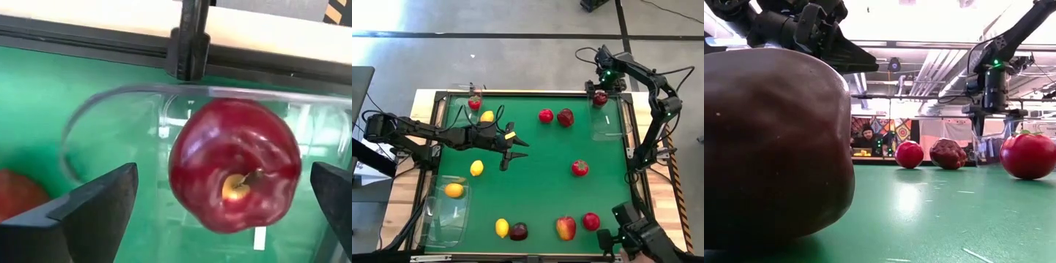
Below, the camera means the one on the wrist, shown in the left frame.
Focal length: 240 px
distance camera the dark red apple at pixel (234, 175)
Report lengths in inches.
4.4
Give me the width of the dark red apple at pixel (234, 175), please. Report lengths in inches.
2.6
